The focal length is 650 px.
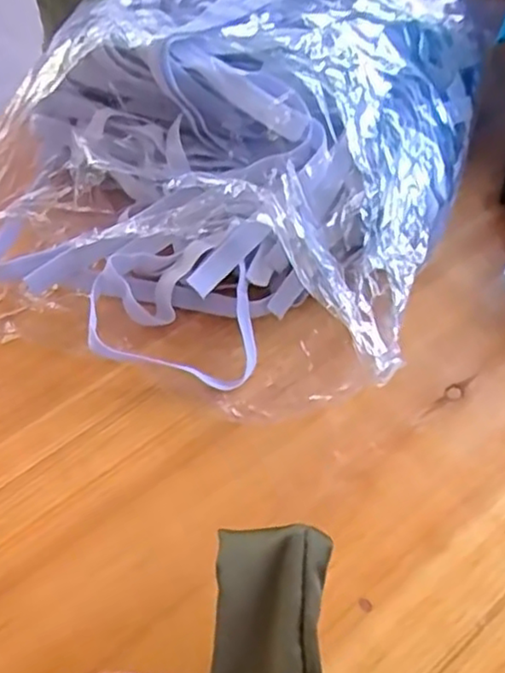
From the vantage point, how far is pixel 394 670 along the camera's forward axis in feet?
0.86

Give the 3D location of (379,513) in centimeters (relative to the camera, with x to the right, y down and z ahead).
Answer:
(5.9, 8.3, 30.3)

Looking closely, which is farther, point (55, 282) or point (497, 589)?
point (55, 282)

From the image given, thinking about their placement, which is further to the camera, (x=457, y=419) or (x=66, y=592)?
(x=457, y=419)

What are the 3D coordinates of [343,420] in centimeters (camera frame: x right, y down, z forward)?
(4.5, 4.2, 32.8)

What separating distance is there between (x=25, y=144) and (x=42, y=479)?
190mm

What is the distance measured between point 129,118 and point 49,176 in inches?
2.19

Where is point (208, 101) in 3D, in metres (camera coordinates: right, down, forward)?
(-0.023, -0.115, 0.341)

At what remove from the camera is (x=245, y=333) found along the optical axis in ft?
1.10

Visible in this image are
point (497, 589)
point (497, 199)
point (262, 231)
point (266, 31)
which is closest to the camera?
point (497, 589)

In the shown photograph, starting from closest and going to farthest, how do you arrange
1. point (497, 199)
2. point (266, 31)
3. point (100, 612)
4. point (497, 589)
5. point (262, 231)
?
point (100, 612) < point (497, 589) < point (262, 231) < point (266, 31) < point (497, 199)

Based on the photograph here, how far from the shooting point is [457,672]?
0.871 ft

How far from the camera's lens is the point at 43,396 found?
31.9 cm

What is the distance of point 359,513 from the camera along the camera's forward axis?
30.2 centimetres

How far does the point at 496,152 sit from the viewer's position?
451 mm

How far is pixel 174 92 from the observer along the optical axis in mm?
347

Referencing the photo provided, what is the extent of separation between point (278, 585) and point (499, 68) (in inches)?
16.72

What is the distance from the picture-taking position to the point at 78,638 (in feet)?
0.82

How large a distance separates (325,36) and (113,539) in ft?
0.92

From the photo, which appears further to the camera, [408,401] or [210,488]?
[408,401]

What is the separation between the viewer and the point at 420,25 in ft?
1.39

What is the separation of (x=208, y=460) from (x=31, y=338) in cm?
11.5

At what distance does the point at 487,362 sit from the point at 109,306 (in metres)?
0.20
